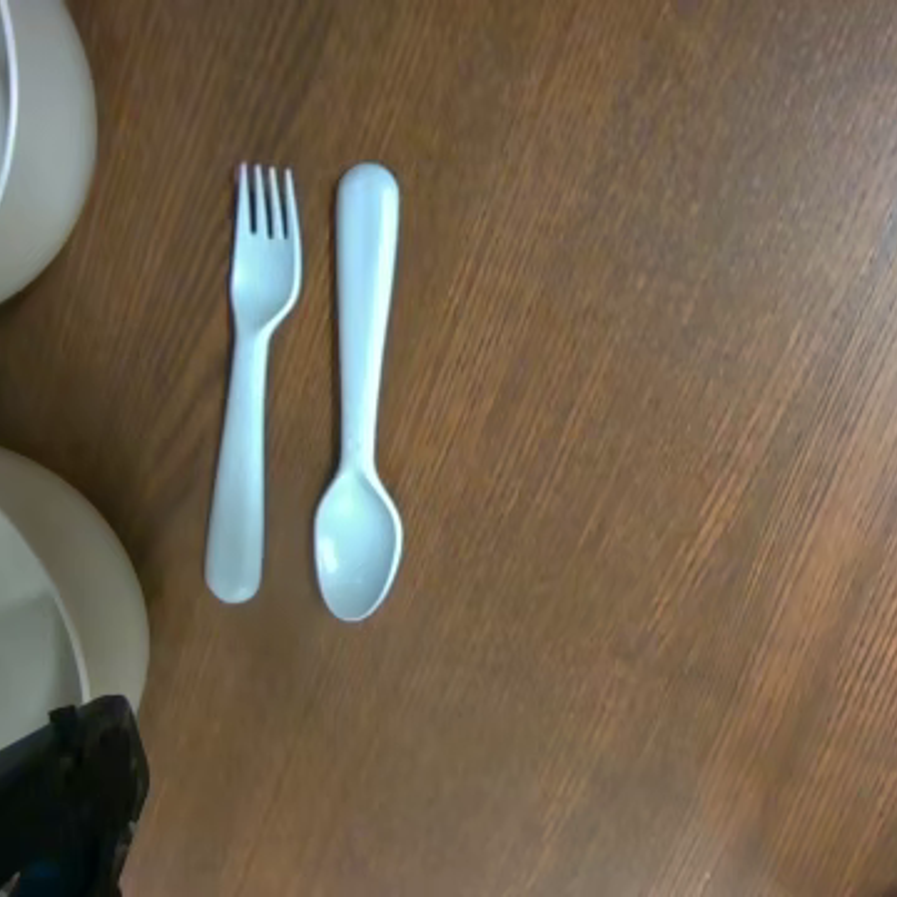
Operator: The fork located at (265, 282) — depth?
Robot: 11.3 in
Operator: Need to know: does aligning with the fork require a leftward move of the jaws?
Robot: yes
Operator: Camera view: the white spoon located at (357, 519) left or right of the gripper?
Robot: left
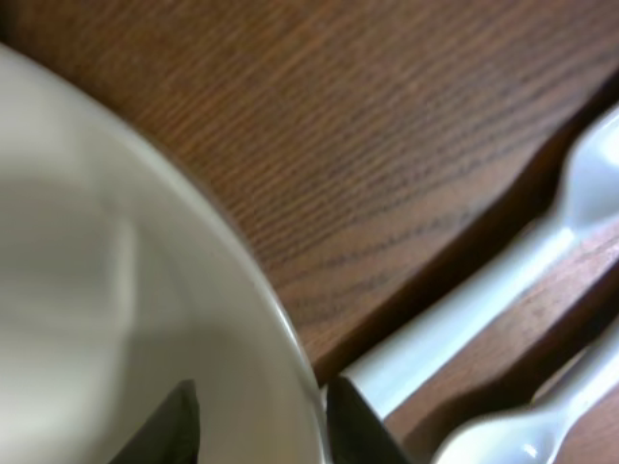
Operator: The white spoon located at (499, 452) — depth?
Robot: 5.4 in
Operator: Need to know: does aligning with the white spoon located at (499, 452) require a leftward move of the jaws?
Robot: no
